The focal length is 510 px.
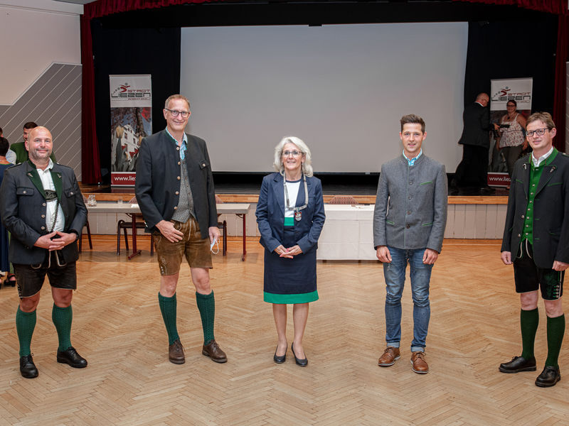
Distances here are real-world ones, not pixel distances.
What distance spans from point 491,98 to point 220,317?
657 cm

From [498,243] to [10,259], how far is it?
247 inches

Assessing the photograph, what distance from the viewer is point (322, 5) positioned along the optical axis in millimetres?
7895

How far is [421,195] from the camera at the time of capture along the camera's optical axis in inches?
119

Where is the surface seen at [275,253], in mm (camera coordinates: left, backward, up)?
(55, -3158, -252)

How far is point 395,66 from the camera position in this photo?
894 centimetres

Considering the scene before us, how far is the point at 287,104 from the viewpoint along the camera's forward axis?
358 inches

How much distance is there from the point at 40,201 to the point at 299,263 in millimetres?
1559

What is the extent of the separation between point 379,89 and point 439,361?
6518 mm

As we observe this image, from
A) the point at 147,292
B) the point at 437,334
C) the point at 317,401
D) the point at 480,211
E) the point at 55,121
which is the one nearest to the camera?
the point at 317,401

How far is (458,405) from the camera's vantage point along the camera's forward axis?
2732mm

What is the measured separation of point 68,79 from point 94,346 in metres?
6.68

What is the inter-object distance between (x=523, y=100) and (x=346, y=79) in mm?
2918

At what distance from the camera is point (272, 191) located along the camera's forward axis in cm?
315

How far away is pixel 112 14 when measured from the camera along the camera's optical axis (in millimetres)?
8617

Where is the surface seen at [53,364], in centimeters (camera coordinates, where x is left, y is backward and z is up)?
(146, -323, -96)

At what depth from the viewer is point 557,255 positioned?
2.82 m

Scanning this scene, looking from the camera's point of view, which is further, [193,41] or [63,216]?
[193,41]

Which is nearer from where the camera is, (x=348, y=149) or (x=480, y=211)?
(x=480, y=211)

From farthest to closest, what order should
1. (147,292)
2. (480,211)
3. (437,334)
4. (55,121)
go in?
(55,121)
(480,211)
(147,292)
(437,334)

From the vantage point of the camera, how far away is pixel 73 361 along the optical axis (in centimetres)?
319

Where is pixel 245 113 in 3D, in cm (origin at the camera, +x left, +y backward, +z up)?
(71, -918, 179)

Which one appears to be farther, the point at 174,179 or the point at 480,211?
the point at 480,211
